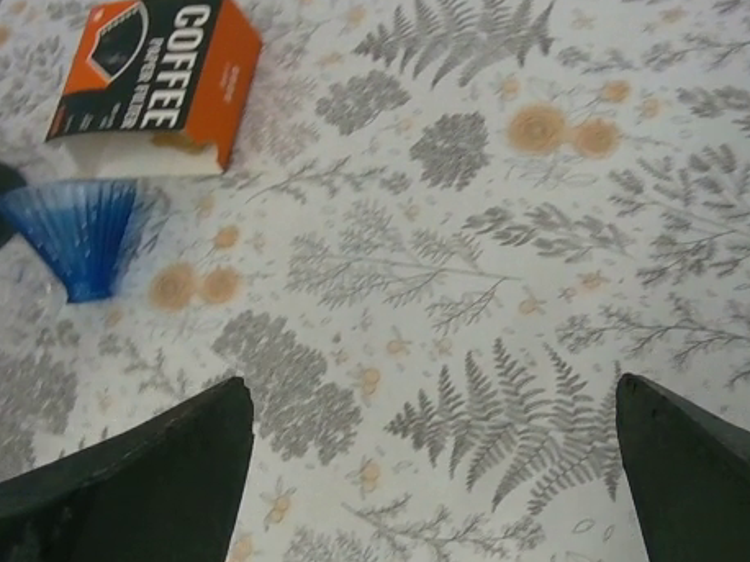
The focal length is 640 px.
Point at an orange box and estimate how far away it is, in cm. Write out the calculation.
Pixel: (154, 97)
Opposite edges: (74, 61), (243, 109)
Span in pixels = √((243 − 74)² + (109 − 61)²) = 176 px
True span ≈ 13.6 cm
Depth = focal length × true span ÷ span in pixels = 640 × 13.6 ÷ 176 = 49.5 cm
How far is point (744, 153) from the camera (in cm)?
39.4
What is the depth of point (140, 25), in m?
0.49
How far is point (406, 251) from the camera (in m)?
0.43
